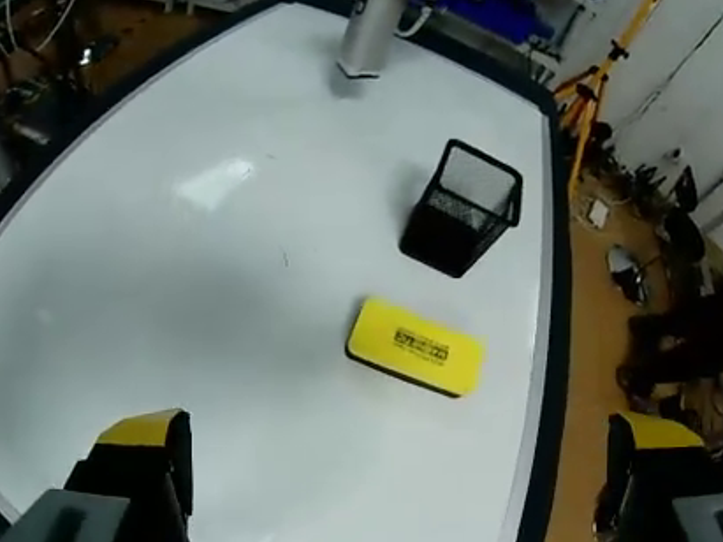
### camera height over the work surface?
287 mm.

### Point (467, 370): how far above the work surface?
24 mm.

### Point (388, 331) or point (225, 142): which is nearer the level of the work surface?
Point (225, 142).

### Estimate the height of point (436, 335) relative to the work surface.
24 mm.

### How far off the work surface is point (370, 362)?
18 mm.

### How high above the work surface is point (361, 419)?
0 mm.

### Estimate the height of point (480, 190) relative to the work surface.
66 mm.

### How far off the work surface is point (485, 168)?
88 mm.

